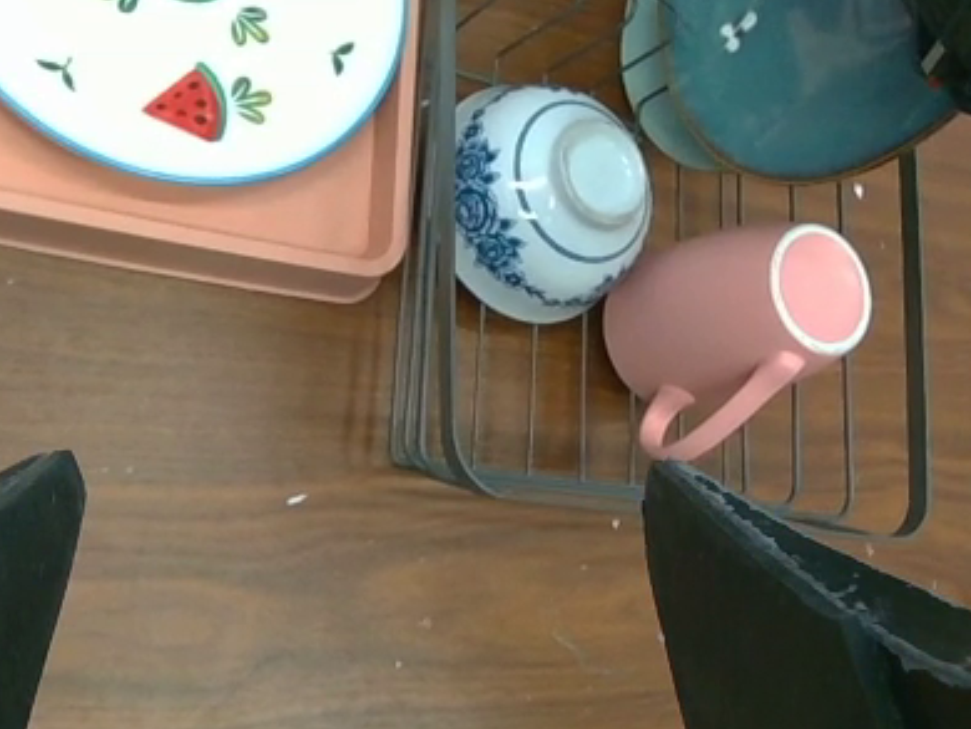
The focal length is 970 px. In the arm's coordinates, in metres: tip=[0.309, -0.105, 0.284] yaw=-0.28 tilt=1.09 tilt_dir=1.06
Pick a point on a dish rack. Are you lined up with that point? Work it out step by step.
Dish rack: at (509, 409)
Spot straight below the gripper: (101, 502)
Error right in the image ≈ 0.192 m
Error up in the image ≈ 0.048 m
Image right, in the arm's axes = (cos(yaw), sin(yaw)) = (cos(-0.28), sin(-0.28)) = (0.961, -0.276)
Image up, in the arm's axes = (-sin(yaw), cos(yaw)) = (0.276, 0.961)
Move = error right × image right + error up × image up = 0.192 × (0.961, -0.276) + 0.048 × (0.276, 0.961) = (0.198, -0.007) m
New position = tip + move = (0.309, -0.105) + (0.198, -0.007) = (0.507, -0.112) m
Distance to move = √(0.198² + (-0.007)²) = 0.198 m
Lined up (within 0.02 m)? 0.198 ≥ 0.02, so no
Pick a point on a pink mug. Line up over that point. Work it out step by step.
Pink mug: at (720, 322)
Spot straight below the gripper: (101, 502)
Error right in the image ≈ 0.252 m
Error up in the image ≈ 0.081 m
Image right, in the arm's axes = (cos(yaw), sin(yaw)) = (cos(-0.28), sin(-0.28)) = (0.961, -0.276)
Image up, in the arm's axes = (-sin(yaw), cos(yaw)) = (0.276, 0.961)
Move = error right × image right + error up × image up = 0.252 × (0.961, -0.276) + 0.081 × (0.276, 0.961) = (0.265, 0.008) m
New position = tip + move = (0.309, -0.105) + (0.265, 0.008) = (0.574, -0.097) m
Distance to move = √(0.265² + 0.008²) = 0.265 m
Lined up to begin with (within 0.02 m)? 0.265 ≥ 0.02, so no
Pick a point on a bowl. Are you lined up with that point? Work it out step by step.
Bowl: at (553, 185)
Spot straight below the gripper: (101, 502)
Error right in the image ≈ 0.170 m
Error up in the image ≈ 0.136 m
Image right, in the arm's axes = (cos(yaw), sin(yaw)) = (cos(-0.28), sin(-0.28)) = (0.961, -0.276)
Image up, in the arm's axes = (-sin(yaw), cos(yaw)) = (0.276, 0.961)
Move = error right × image right + error up × image up = 0.170 × (0.961, -0.276) + 0.136 × (0.276, 0.961) = (0.201, 0.084) m
New position = tip + move = (0.309, -0.105) + (0.201, 0.084) = (0.510, -0.021) m
Distance to move = √(0.201² + 0.084²) = 0.218 m
Lined up (within 0.02 m)? 0.218 ≥ 0.02, so no
